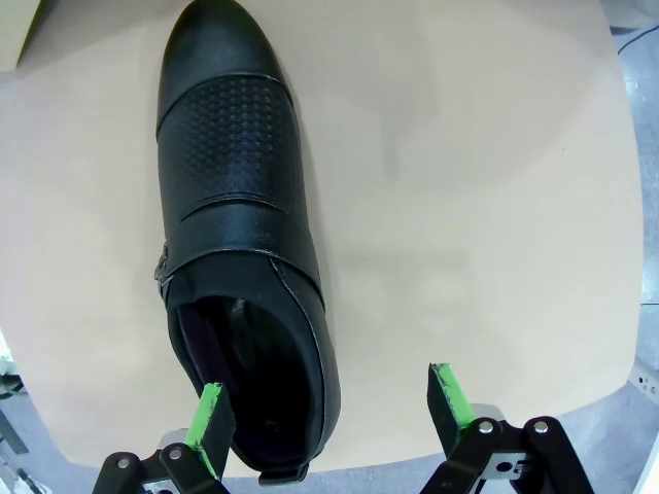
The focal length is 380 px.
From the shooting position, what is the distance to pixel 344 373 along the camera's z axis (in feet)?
0.851

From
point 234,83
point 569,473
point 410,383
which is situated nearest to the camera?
point 569,473

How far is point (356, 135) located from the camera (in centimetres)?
21.7

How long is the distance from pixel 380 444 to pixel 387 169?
206 mm

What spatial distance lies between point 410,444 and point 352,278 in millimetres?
143

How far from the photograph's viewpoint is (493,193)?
207mm

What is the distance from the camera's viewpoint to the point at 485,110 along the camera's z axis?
19.5 centimetres

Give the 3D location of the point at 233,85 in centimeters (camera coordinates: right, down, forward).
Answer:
(-4.4, -8.8, 17.4)

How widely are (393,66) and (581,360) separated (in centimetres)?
23.5

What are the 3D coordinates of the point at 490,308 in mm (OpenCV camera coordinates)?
(110, 32, 225)

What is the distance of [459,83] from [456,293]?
129 millimetres

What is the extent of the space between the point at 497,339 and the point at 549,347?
4.0 centimetres

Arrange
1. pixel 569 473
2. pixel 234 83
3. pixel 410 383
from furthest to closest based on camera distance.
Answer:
1. pixel 410 383
2. pixel 234 83
3. pixel 569 473

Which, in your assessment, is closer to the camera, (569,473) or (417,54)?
(569,473)

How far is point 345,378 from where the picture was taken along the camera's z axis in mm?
260

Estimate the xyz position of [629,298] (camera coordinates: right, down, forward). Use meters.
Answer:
(0.215, 0.028, 0.197)

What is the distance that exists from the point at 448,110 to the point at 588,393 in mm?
229

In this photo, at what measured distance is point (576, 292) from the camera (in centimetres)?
20.7

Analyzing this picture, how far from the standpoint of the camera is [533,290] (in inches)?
8.45

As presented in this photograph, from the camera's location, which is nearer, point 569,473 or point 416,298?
point 569,473

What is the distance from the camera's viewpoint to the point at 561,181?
0.194m

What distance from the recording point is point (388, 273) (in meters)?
0.235
